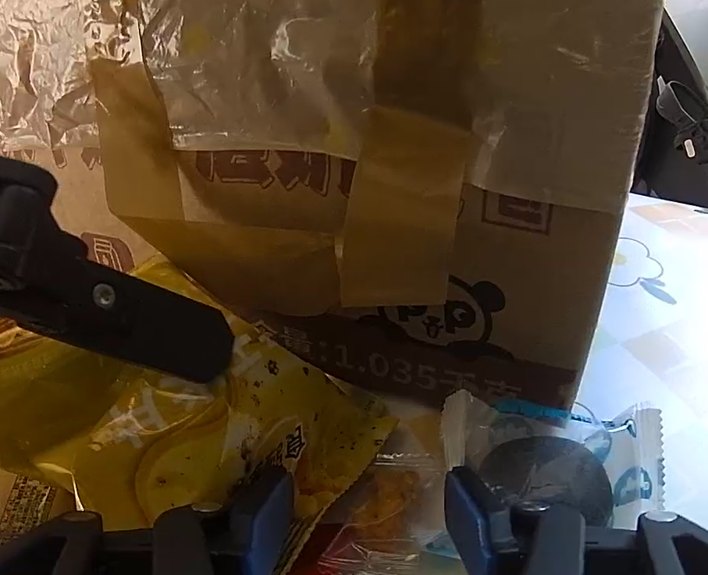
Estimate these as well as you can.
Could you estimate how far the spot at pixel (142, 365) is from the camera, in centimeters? 12.5
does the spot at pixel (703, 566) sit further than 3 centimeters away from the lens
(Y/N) Y.
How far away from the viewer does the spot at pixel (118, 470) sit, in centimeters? 12.6
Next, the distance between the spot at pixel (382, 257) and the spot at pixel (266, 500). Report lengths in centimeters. 7.7
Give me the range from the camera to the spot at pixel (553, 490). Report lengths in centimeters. 16.4
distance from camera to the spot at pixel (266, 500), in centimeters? 10.0
